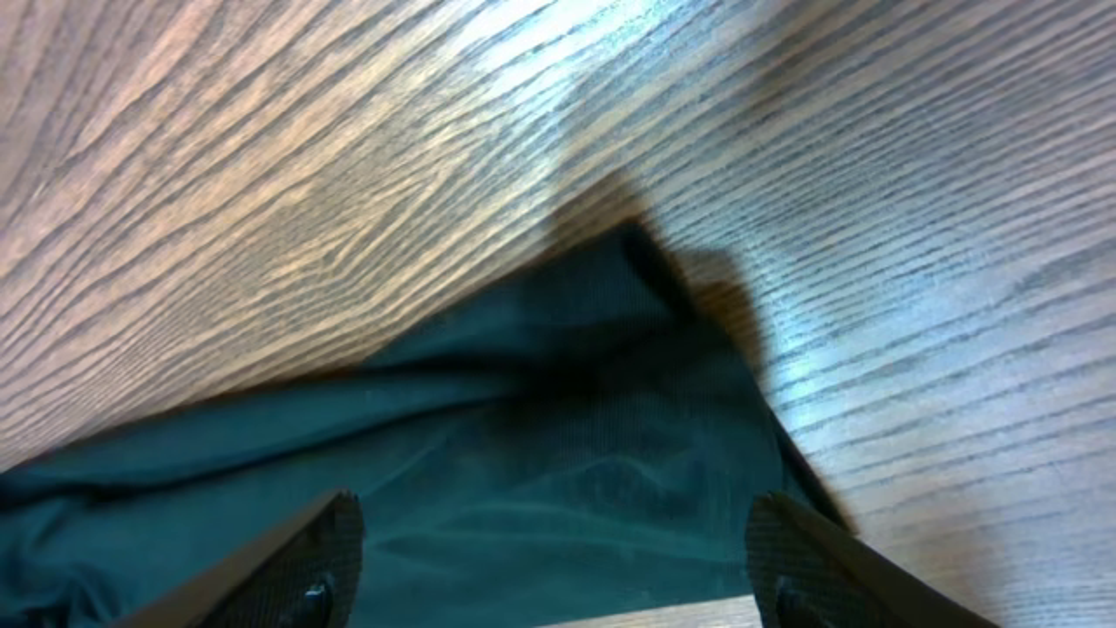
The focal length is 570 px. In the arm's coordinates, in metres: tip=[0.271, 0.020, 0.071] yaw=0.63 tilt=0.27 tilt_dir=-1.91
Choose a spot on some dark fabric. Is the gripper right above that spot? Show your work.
Dark fabric: pixel (551, 442)
Spot straight below the gripper: (614, 294)
Gap right in the picture ≈ -0.013 m
Gap up in the picture ≈ -0.042 m
Picture right, in the arm's axes = (cos(yaw), sin(yaw)) = (cos(0.63), sin(0.63)) = (0.808, 0.589)
Picture up, in the arm's axes = (-sin(yaw), cos(yaw)) = (-0.589, 0.808)
Move = gap right × picture right + gap up × picture up = -0.013 × (0.808, 0.589) + (-0.042) × (-0.589, 0.808) = (0.014, -0.042) m
New position = tip + move = (0.271, 0.020) + (0.014, -0.042) = (0.285, -0.022) m
Length of the move = √(0.014² + (-0.042)²) = 0.044 m
Lined up (within 0.02 m)? 0.044 ≥ 0.02, so no
